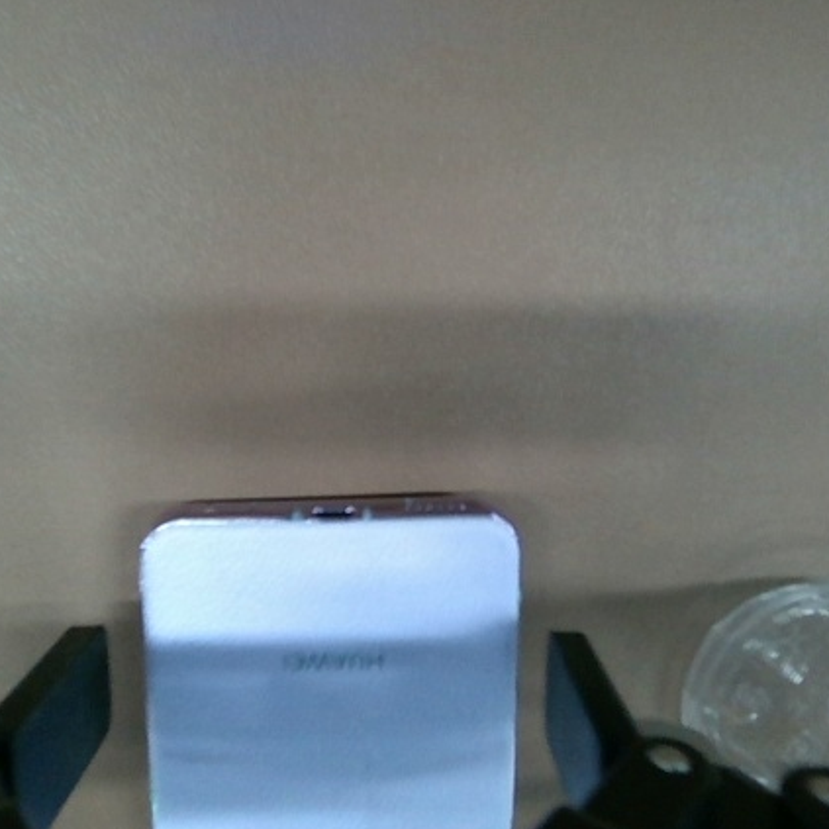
What distance lies between the phone at column 334, row 637 and the tips of the gripper, in mm? Answer in a sentence. Distance is 14 mm.
